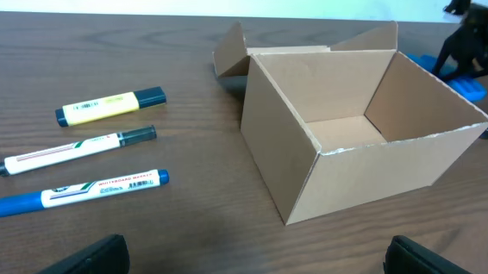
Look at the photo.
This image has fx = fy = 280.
For the quickest grab of the box located at 359,127, should the gripper parked at the left or right edge of the picture be used? right
To push the blue marker located at 29,202 off the farther of the photo's left and right edges, which side of it do I poke, right or left? left
